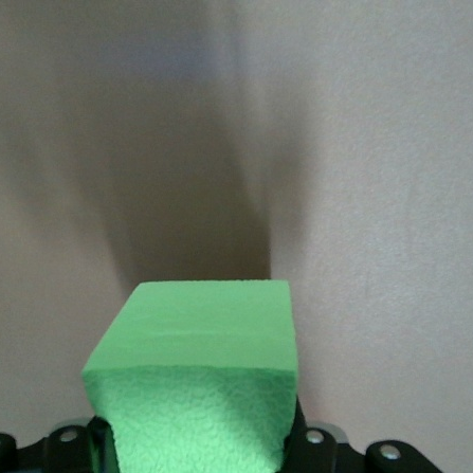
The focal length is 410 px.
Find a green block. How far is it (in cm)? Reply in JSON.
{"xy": [189, 376], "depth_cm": 10.8}
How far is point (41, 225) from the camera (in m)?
0.195
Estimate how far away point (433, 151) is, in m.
0.161
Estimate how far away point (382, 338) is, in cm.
19.7
